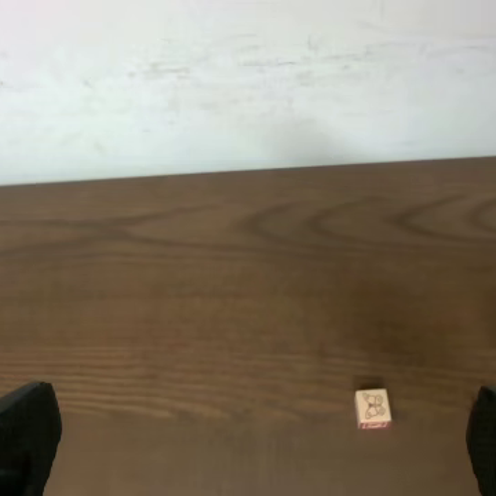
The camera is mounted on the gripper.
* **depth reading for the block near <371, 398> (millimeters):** 436
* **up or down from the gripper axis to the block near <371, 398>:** down
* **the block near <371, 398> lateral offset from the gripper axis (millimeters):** 109 to the right
